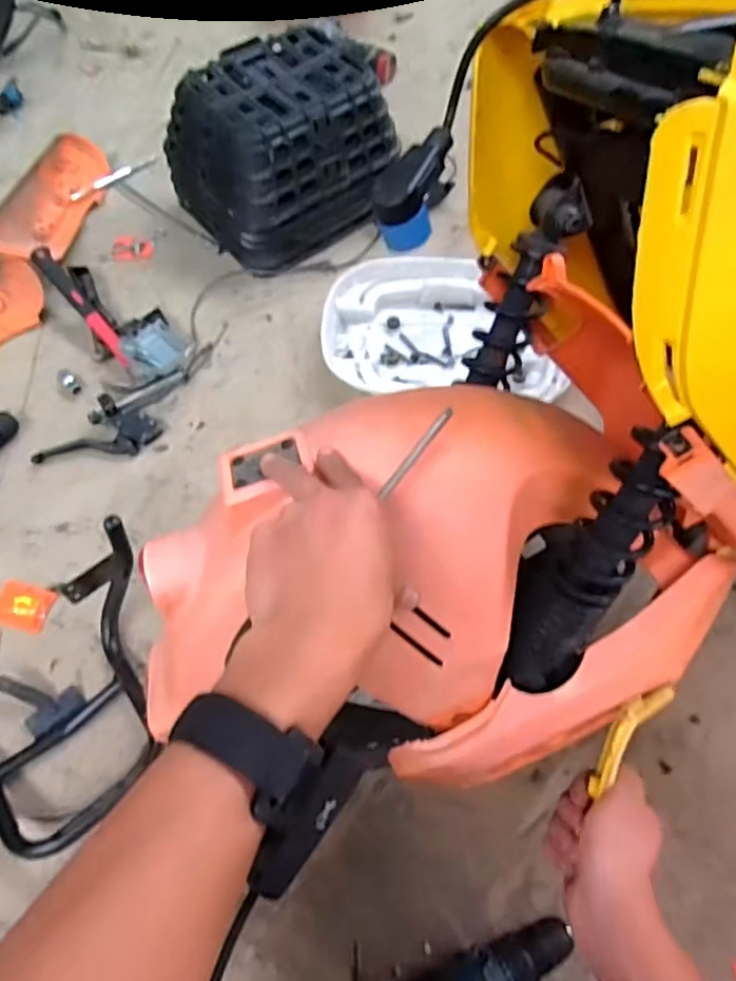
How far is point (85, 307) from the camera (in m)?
0.950
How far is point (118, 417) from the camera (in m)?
0.871
